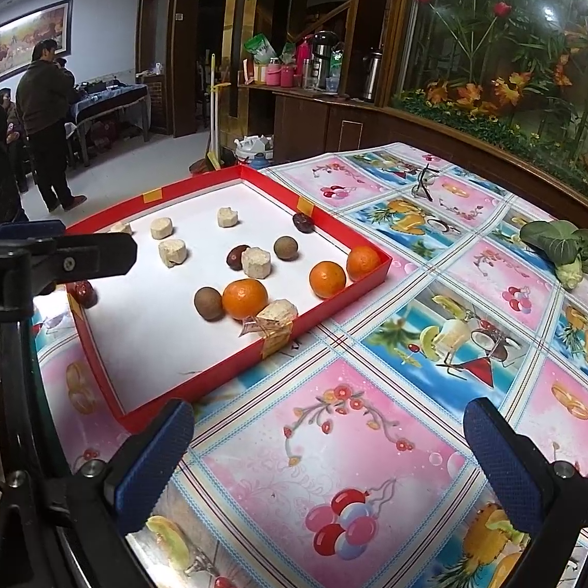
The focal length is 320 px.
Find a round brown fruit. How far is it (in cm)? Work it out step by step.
Location: (208, 299)
Endpoints: (204, 287), (212, 321)
Size in pixels = sqrt((212 - 204)^2 + (321 - 287)^2) = 35 px
Actual size: about 2.5 cm
Distance from the camera = focal length * actual size / size in pixels = 320 * 2.5 / 35 = 22.9 cm
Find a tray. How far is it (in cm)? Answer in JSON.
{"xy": [145, 316], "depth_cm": 22.2}
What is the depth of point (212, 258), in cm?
27.7
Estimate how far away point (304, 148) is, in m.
1.454
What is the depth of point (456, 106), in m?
1.024
